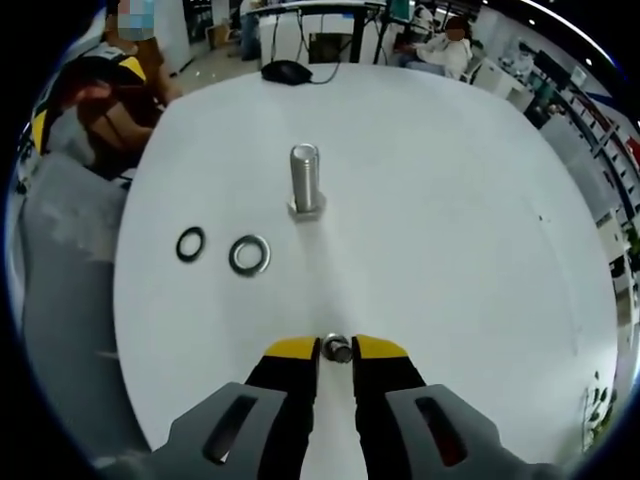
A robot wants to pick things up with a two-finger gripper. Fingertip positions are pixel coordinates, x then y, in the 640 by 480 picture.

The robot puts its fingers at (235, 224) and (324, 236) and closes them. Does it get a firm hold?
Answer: No

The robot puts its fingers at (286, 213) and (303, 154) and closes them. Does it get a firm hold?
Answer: Yes

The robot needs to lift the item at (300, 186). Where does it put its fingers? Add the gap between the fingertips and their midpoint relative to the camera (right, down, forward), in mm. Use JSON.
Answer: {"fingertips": [[265, 181], [347, 185]], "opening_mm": 62, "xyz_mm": [-16, -45, 153]}

